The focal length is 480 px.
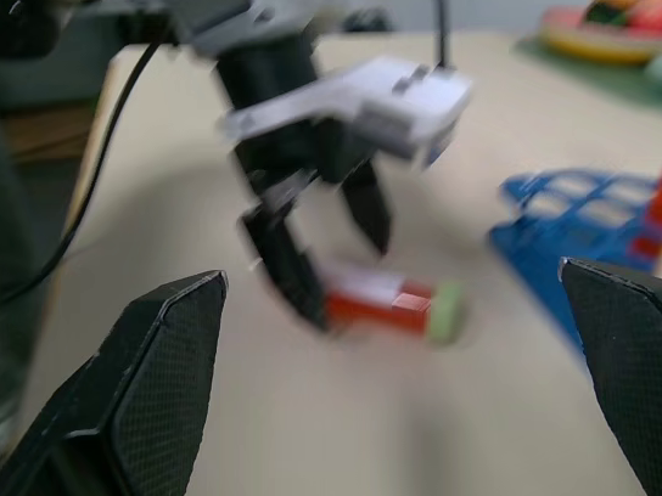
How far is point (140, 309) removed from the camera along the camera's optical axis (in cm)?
7.3

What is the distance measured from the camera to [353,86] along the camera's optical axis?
20.0cm

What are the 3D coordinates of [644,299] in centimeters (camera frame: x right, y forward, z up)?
(4.8, 7.2, -0.8)

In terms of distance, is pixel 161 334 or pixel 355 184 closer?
pixel 161 334

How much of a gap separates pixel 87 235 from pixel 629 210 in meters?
0.364

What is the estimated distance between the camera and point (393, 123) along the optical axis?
0.192 metres

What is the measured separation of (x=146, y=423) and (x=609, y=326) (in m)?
0.075

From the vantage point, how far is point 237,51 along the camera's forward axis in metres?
0.216

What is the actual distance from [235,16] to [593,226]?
0.715 feet

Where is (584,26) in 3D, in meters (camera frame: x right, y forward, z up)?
(0.356, 0.660, 0.312)

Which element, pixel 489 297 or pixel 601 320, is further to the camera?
pixel 489 297

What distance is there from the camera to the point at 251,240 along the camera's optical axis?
0.232 m

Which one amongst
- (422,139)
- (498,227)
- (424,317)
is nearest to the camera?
(422,139)

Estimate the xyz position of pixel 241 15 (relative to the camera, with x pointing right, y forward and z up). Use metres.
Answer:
(-0.039, 0.210, 0.102)

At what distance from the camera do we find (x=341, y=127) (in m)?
0.212

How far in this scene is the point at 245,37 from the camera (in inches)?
8.29

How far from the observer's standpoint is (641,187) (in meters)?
0.304

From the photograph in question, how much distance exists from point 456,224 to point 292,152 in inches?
6.51

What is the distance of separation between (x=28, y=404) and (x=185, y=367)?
0.205 meters

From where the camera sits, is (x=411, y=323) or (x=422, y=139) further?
(x=411, y=323)

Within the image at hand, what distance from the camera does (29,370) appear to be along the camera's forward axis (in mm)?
252

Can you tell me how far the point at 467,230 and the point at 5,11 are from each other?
302mm

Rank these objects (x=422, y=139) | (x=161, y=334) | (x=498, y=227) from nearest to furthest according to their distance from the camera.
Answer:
(x=161, y=334), (x=422, y=139), (x=498, y=227)
